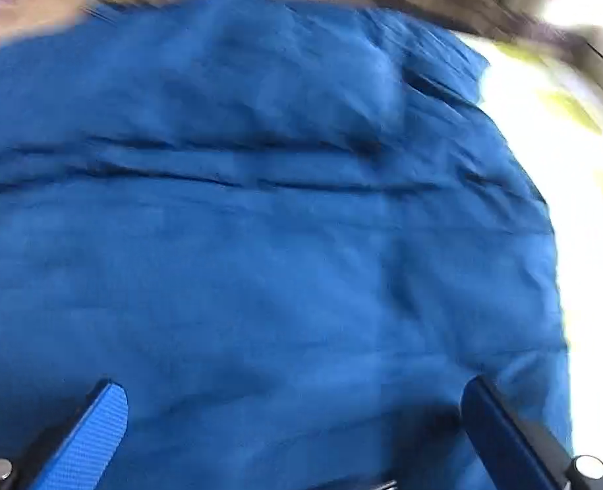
In this image, the depth of pixel (42,398) is roughly 101 mm.
From the jacket at pixel (197,245) to pixel (448,413) it is 95 mm.
The distance from the camera to the jacket at pixel (197,245) comes out to 132 mm.
Of the two, pixel (448,413) and pixel (386,223), the farther is pixel (386,223).
